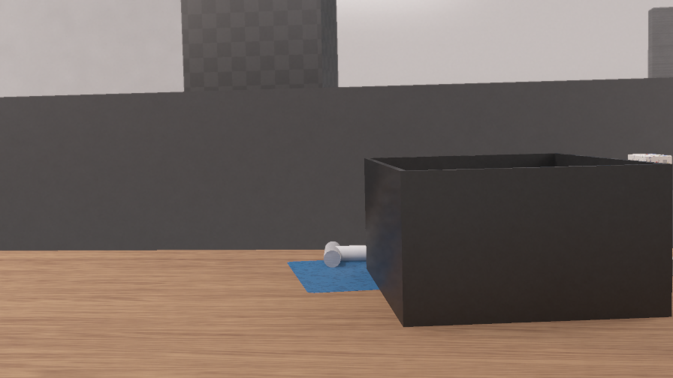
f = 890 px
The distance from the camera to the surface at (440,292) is 968 mm.
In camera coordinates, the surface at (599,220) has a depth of 974 mm.
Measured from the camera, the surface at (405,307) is 966 mm away.
